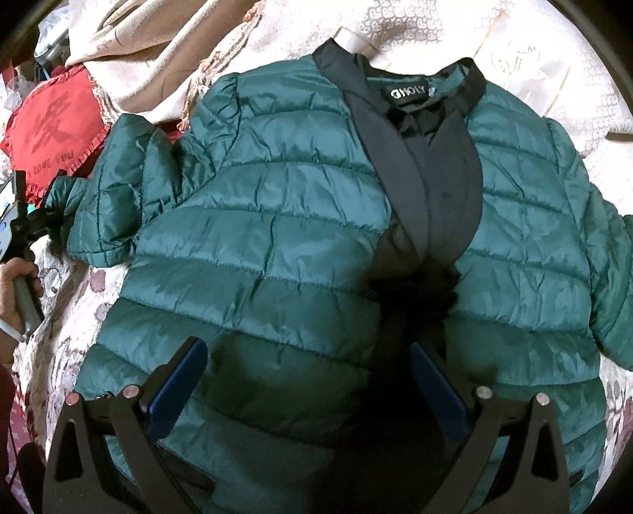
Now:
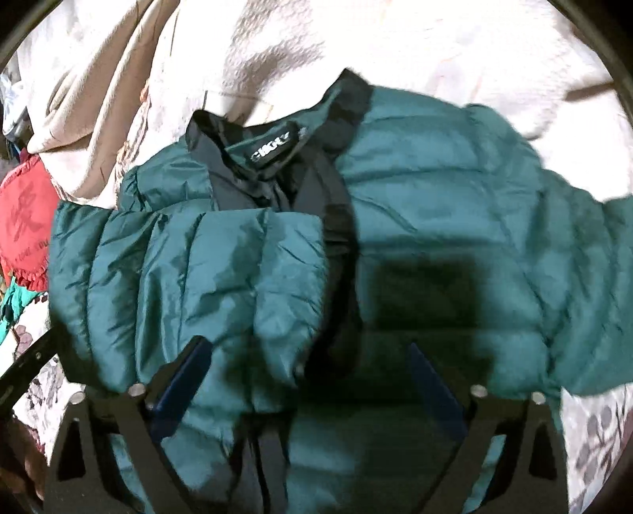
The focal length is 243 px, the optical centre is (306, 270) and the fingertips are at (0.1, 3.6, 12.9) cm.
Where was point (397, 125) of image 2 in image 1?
[505, 112]
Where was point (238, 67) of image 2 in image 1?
[377, 19]
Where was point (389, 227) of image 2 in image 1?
[503, 183]
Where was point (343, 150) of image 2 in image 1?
[467, 116]
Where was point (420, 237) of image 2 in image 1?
[522, 196]
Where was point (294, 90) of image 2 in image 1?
[413, 57]
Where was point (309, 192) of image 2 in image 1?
[446, 136]
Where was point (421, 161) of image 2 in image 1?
[521, 144]
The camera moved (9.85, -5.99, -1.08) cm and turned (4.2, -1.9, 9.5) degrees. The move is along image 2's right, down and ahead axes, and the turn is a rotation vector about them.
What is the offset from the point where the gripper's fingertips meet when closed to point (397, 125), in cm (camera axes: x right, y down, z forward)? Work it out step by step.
Match in image 1: (505, 112)
Lens distortion: too large to triangulate
Depth by eye ≈ 14.9 cm
Right of the camera ≈ 6.8 cm
Down from the camera ≈ -10.9 cm
From the fingertips = (right, down, depth) - fingertips = (6.8, -10.9, 14.9) - (0.1, 3.6, 12.9) = (6.7, -14.5, 2.0) cm
Would the fingertips close on that exact spot? no
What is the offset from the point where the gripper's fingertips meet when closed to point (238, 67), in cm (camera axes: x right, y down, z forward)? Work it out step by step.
Match in image 1: (377, 19)
Lens distortion: too large to triangulate
Depth by eye ≈ 16.1 cm
Right of the camera ≈ -6.3 cm
Down from the camera ≈ -19.1 cm
From the fingertips = (right, down, depth) - fingertips = (-6.3, -19.1, 16.1) - (0.1, 3.6, 12.9) = (-6.4, -22.7, 3.2) cm
Would the fingertips close on that exact spot? no
